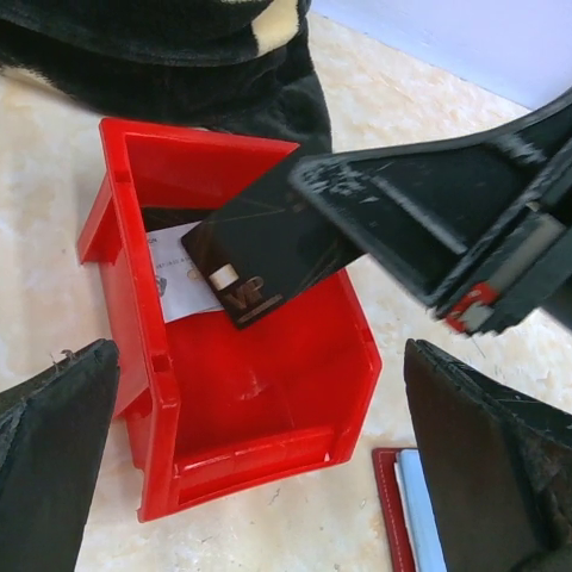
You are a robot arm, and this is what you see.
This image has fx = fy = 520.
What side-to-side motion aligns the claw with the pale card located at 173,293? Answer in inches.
1.9 in to the left
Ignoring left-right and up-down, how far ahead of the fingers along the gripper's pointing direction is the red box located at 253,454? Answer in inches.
approx. 0.6 in
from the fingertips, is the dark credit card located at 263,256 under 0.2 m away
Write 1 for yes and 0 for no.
1
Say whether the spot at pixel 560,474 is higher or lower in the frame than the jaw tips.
lower
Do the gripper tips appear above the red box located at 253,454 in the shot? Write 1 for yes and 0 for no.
1
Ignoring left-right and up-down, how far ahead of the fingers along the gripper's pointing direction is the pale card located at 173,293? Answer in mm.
approx. 99 mm
